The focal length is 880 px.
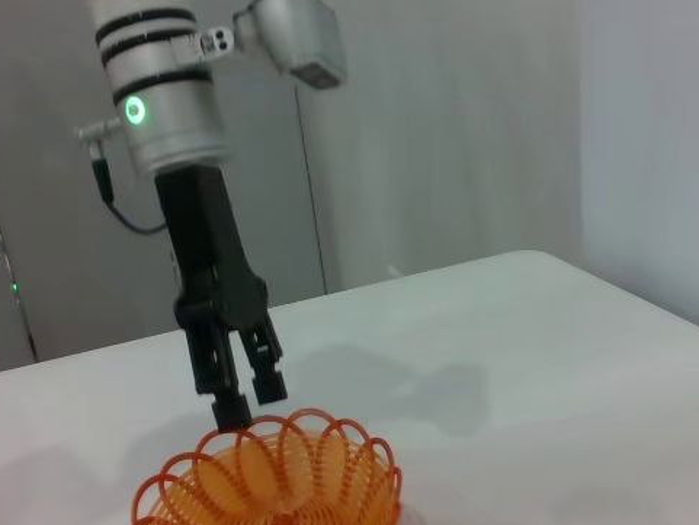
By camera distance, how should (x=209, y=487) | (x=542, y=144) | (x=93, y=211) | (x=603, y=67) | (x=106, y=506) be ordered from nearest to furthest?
(x=209, y=487) < (x=106, y=506) < (x=603, y=67) < (x=542, y=144) < (x=93, y=211)

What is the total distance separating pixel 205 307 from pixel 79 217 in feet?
4.84

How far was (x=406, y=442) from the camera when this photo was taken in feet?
1.96

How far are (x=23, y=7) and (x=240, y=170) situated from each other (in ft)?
1.79

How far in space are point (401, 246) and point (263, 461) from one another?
3.583ft

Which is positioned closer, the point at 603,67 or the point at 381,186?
the point at 603,67

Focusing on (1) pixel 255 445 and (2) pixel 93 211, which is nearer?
(1) pixel 255 445

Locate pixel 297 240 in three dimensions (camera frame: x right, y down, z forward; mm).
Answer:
(-125, -52, 2104)

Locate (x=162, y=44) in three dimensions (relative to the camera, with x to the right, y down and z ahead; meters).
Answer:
(-0.092, -0.107, 0.438)

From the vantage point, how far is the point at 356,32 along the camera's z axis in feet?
5.11

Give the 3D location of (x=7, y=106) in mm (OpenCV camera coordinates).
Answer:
(-664, -302, 1748)

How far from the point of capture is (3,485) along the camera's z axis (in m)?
0.60

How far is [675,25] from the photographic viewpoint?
0.70m

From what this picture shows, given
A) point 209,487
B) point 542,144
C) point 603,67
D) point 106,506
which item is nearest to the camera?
point 209,487

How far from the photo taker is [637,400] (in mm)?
619

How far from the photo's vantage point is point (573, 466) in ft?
1.81

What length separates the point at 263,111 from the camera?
1.98 m

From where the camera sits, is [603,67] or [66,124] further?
[66,124]

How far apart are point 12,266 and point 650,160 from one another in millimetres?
1448

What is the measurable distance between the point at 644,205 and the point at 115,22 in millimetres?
517

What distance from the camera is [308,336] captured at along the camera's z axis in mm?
784

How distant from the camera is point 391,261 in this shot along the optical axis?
1.64 m

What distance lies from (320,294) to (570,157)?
1.25 m
